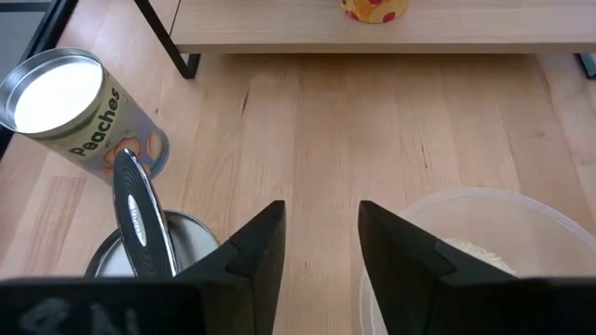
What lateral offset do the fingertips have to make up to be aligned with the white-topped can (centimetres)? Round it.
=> 15 cm to the left
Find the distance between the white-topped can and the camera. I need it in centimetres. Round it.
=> approx. 18 cm
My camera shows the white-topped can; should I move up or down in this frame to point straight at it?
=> up
